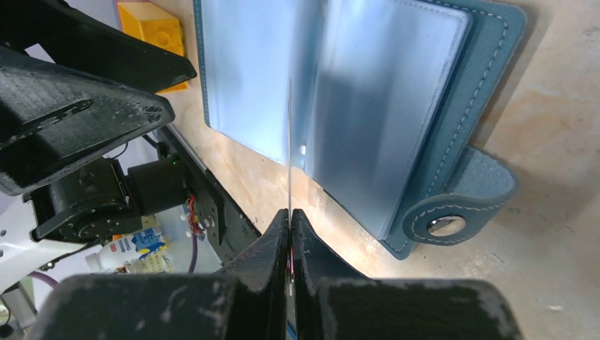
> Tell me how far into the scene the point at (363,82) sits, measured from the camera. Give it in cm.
~11.6 cm.
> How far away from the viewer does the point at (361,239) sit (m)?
~0.166 m.
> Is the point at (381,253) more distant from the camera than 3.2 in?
Yes.
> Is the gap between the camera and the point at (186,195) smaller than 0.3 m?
No.
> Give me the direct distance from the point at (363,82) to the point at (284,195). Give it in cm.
~12.0 cm.
